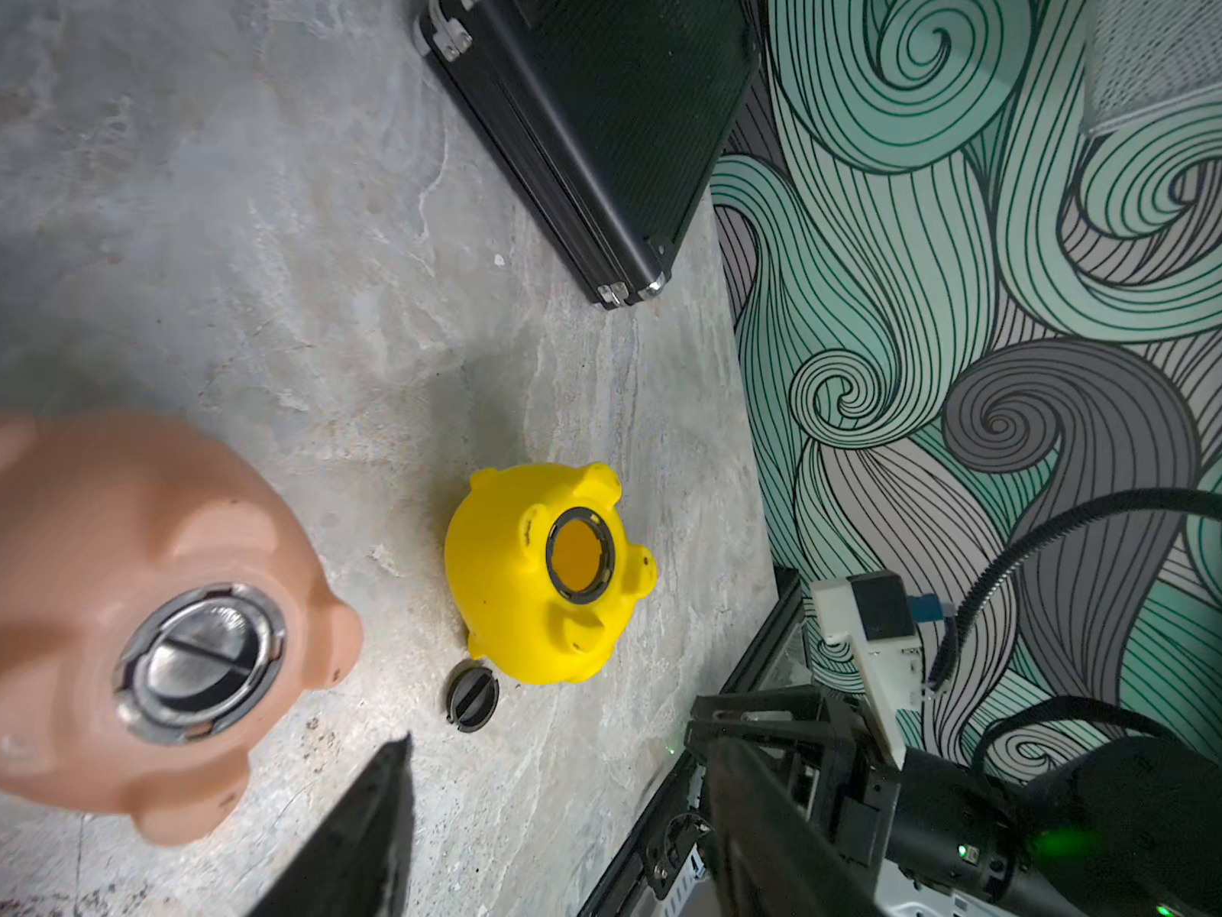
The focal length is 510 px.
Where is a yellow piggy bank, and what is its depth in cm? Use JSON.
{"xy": [547, 575], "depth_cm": 25.5}
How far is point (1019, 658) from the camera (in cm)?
58.9
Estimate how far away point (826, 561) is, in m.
0.695
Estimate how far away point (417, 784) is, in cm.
30.5
